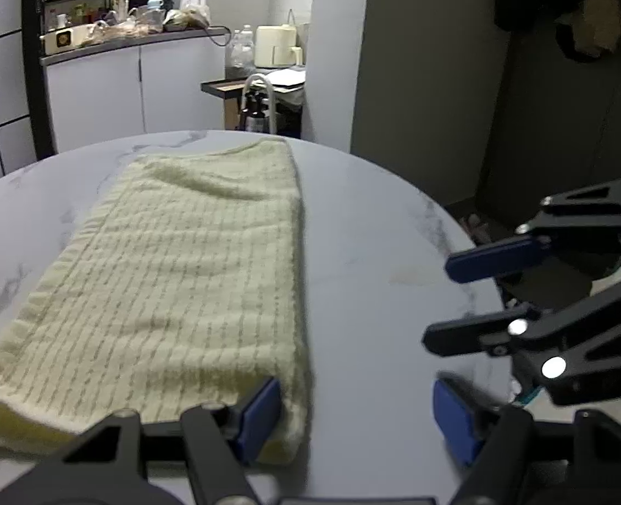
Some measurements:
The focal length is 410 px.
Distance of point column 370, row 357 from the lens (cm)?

About 18.8 cm.

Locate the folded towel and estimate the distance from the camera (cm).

column 166, row 278, 23.2 cm

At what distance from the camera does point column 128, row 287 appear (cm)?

About 22.4 cm.

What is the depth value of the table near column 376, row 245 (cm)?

About 27.6 cm.

